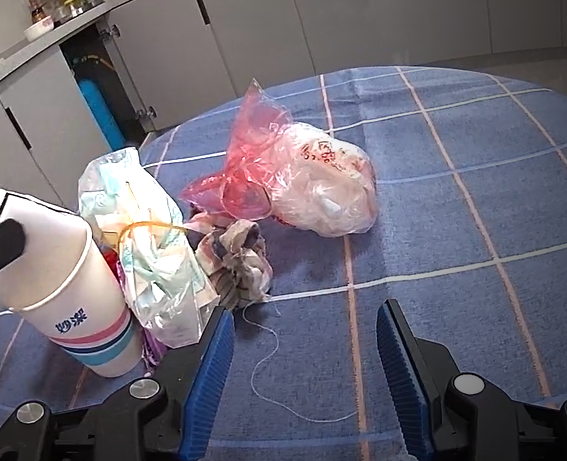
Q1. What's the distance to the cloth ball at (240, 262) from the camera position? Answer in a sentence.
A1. Its depth is about 0.196 m.

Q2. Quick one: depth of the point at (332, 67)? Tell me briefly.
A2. Close to 1.642 m.

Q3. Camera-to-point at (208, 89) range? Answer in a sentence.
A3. It's 1.717 m away.

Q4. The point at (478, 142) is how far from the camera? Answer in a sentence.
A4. It's roughly 0.285 m from the lens.

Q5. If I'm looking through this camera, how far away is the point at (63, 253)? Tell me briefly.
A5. Estimated at 0.182 m.

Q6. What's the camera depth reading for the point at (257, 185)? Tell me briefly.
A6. Maybe 0.211 m.

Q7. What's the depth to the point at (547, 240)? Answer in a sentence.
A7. I'd say 0.201 m.

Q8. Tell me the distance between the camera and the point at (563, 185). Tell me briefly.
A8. Close to 0.224 m.

